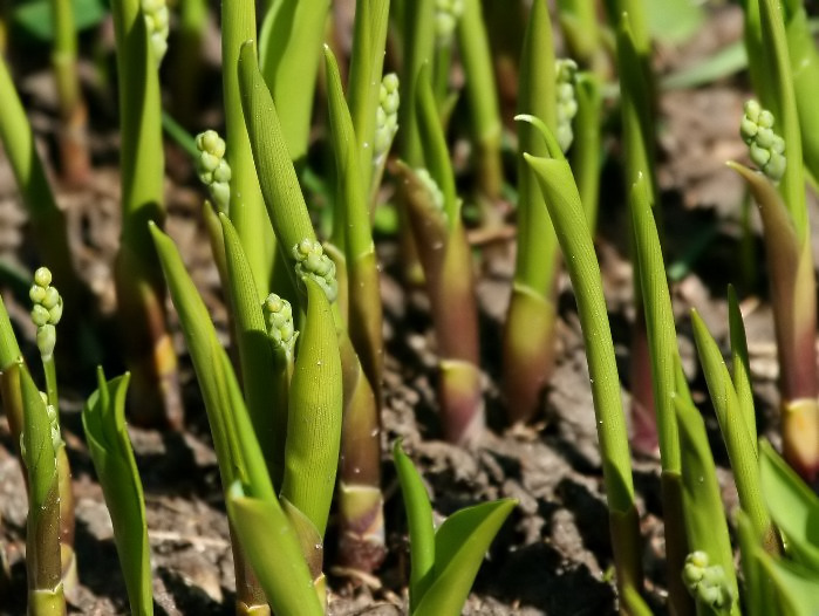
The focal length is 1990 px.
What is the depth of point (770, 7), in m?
0.48
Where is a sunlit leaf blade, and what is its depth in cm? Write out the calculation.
Position in the image: (314, 412)
Endpoints: (316, 283), (319, 532)
Apparent size = √((319 − 316)² + (532 − 283)²) = 249 px
Physical size ≈ 5.7 cm
Distance = focal length × physical size ÷ apparent size = 1990 × 5.7 ÷ 249 = 45.6 cm
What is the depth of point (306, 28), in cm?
49.9
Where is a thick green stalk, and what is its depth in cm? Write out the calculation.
Position in the image: (596, 356)
Endpoints: (544, 128), (639, 584)
Apparent size = √((639 − 544)² + (584 − 128)²) = 466 px
Physical size ≈ 10.9 cm
Distance = focal length × physical size ÷ apparent size = 1990 × 10.9 ÷ 466 = 46.5 cm
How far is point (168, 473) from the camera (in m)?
0.58
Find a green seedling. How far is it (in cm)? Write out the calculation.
Position in the image: (323, 275)
Endpoints: (246, 47), (376, 553)
Apparent size = √((376 − 246)² + (553 − 47)²) = 522 px
Physical size ≈ 11.9 cm
Distance = focal length × physical size ÷ apparent size = 1990 × 11.9 ÷ 522 = 45.4 cm
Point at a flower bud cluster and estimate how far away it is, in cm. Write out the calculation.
Position in the image: (566, 101)
Endpoints: (565, 151), (566, 59)
Apparent size = √((566 − 565)² + (151 − 59)²) = 92 px
Physical size ≈ 2.5 cm
Distance = focal length × physical size ÷ apparent size = 1990 × 2.5 ÷ 92 = 54.1 cm
